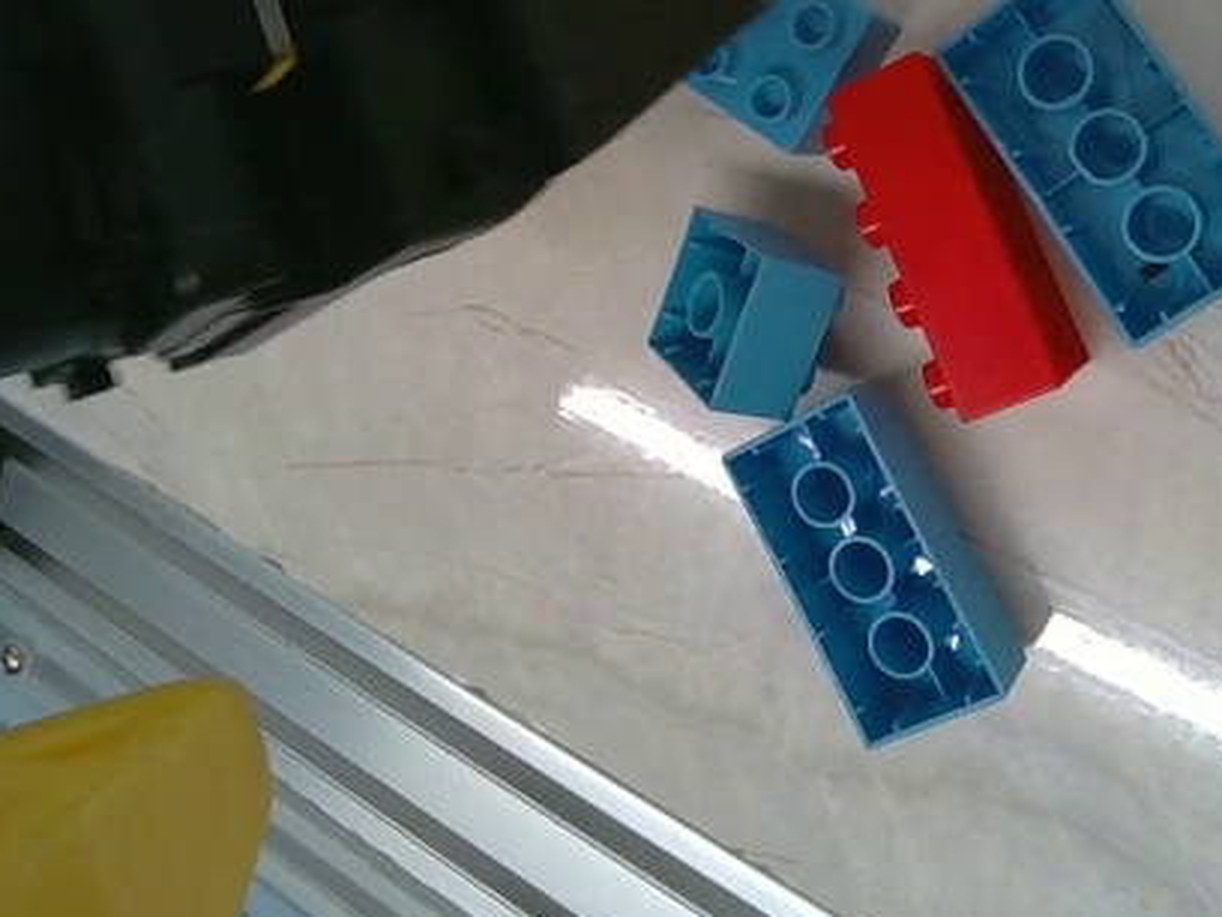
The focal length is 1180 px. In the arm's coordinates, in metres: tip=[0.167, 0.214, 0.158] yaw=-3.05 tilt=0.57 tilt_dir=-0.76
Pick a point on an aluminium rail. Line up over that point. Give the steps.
Aluminium rail: at (402, 768)
Going straight down, the gripper lands at: (1063, 440)
Gap right in the picture ≈ -0.172 m
Gap up in the picture ≈ -0.097 m
Picture right, in the arm's axes = (cos(yaw), sin(yaw)) = (cos(-3.05), sin(-3.05)) = (-0.996, -0.091)
Picture up, in the arm's axes = (-sin(yaw), cos(yaw)) = (0.091, -0.996)
Move = gap right × picture right + gap up × picture up = -0.172 × (-0.996, -0.091) + (-0.097) × (0.091, -0.996) = (0.162, 0.112) m
New position = tip + move = (0.167, 0.214) + (0.162, 0.112) = (0.329, 0.326) m
Length of the move = √(0.162² + 0.112²) = 0.197 m
Lined up before moving (within 0.02 m)? 0.197 ≥ 0.02, so no
